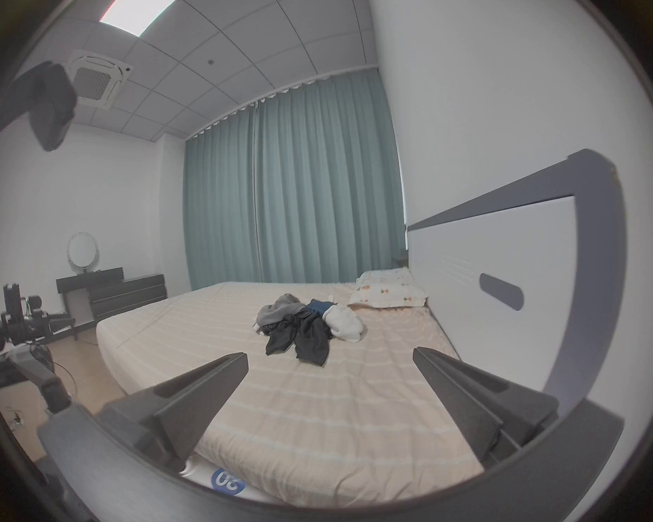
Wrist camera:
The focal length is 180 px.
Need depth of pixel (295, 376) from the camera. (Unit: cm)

47.0 centimetres

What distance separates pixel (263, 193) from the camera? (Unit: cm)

211.3 centimetres

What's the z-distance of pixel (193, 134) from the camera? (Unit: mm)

2356 millimetres

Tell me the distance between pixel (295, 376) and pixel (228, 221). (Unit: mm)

2410 millimetres

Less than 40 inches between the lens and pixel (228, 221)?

Nope

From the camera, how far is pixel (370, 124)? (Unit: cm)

165.5 centimetres

